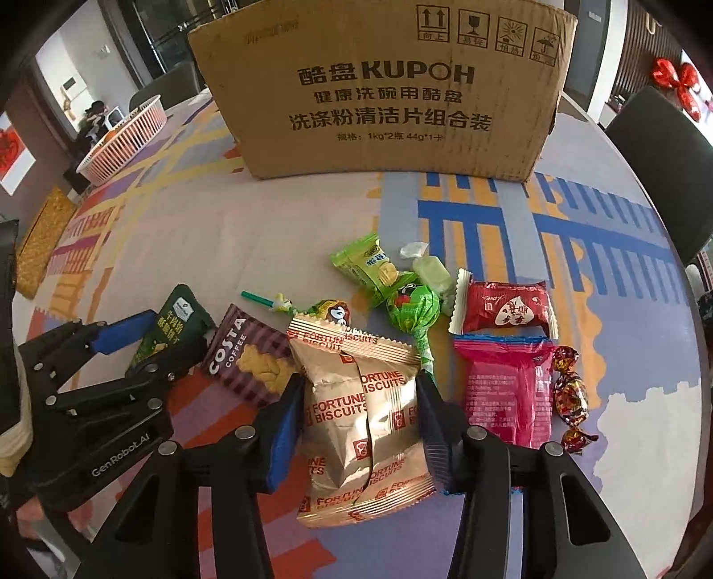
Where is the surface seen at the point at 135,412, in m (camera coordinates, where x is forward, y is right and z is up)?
(0.077, -0.091, -0.043)

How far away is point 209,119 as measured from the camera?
0.324m

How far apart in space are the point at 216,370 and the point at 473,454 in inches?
5.32

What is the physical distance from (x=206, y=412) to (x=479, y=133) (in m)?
0.247

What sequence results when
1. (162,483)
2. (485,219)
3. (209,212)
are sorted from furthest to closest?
(209,212)
(485,219)
(162,483)

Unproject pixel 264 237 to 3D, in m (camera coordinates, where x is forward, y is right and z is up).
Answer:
(0.182, -0.068, 0.049)

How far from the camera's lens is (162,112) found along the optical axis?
1.211 ft

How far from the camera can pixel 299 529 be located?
0.104 m

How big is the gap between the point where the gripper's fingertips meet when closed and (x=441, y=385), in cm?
3.9

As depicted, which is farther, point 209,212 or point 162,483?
point 209,212

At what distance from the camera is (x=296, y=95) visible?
0.432ft

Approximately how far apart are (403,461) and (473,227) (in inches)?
5.73

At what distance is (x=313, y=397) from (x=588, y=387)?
5.91 inches

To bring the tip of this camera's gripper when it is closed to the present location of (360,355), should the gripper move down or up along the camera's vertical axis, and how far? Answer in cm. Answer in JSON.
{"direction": "up", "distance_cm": 1.8}

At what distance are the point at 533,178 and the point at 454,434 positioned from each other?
21.7cm

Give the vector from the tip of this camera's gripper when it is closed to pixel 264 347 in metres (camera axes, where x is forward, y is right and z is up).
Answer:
(0.006, -0.051, 0.016)

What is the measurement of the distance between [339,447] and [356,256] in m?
0.103

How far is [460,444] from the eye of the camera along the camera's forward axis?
68 millimetres

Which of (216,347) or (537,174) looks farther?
(537,174)

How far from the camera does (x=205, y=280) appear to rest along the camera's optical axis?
0.175 m

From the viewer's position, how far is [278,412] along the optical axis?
0.083 meters

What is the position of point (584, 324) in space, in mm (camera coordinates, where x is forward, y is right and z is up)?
(128, 139, -11)

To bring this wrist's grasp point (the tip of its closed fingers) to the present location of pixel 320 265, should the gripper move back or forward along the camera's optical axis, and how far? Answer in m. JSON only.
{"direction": "forward", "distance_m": 0.037}

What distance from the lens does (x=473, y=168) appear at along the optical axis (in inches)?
6.86

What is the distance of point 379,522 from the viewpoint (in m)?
0.103

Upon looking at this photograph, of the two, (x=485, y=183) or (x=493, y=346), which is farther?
(x=485, y=183)

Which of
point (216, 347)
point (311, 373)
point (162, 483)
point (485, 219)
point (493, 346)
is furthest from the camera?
point (485, 219)
